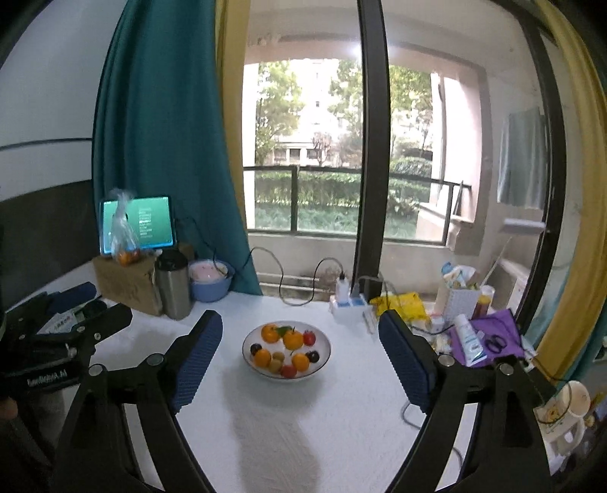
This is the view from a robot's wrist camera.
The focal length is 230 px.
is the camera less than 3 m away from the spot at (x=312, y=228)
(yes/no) yes
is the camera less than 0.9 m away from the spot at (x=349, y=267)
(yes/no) no
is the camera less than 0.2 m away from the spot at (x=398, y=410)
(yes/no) no
